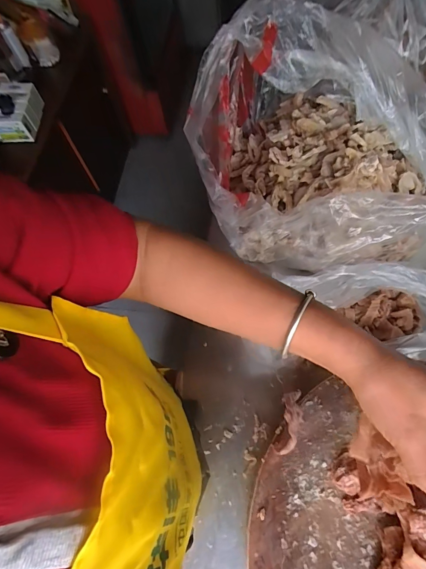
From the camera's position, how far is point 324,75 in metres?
0.574

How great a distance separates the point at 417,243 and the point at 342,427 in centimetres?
35.4

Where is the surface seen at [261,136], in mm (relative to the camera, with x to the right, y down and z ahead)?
(103, -303, 693)

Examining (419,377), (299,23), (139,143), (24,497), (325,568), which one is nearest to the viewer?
(24,497)

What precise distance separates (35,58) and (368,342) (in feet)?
4.526

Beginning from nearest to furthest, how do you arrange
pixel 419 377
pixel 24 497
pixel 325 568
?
pixel 24 497 < pixel 419 377 < pixel 325 568

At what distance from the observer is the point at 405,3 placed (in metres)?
0.626

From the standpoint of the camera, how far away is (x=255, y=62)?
0.559 meters

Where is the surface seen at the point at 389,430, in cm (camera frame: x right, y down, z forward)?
(12.1, 10.0, 21.7)

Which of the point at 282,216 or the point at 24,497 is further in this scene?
the point at 282,216

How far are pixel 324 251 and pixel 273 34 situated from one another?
13.82 inches

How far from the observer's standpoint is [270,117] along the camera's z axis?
740 mm

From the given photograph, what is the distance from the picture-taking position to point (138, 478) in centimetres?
21.3

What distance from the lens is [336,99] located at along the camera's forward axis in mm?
671

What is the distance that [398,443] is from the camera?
0.701 ft

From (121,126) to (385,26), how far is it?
4.346 feet

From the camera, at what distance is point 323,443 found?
42.9cm

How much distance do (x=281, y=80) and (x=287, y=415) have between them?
0.534 m

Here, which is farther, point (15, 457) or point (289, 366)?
point (289, 366)

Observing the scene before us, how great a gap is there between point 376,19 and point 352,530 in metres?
0.845

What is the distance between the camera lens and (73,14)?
46.67 inches

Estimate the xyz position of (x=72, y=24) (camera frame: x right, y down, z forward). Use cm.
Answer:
(-45.8, -85.8, 116.7)

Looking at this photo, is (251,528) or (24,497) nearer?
(24,497)
